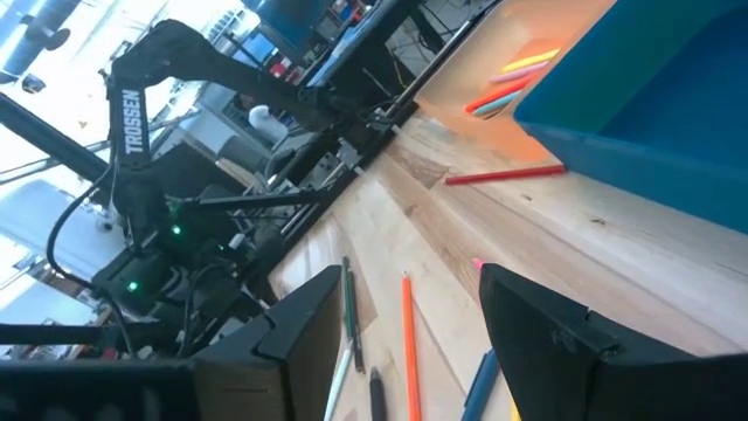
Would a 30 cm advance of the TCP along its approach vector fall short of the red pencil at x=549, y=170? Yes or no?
No
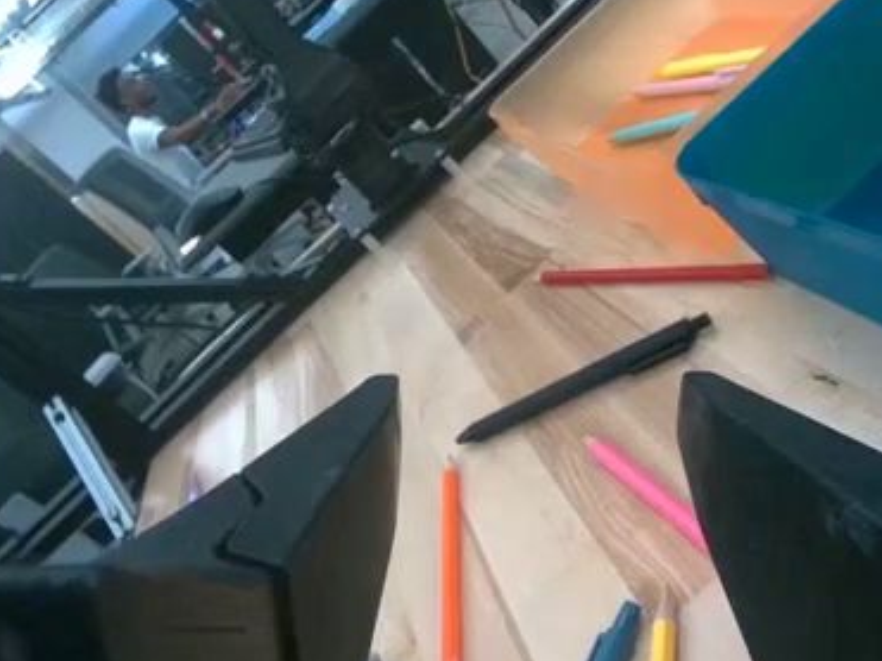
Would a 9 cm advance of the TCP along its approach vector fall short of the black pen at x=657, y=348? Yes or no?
Yes
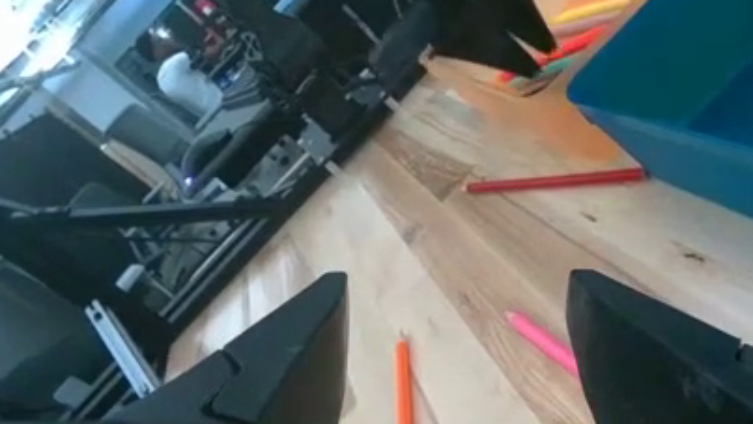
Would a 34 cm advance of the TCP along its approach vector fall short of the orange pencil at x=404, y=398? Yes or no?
No
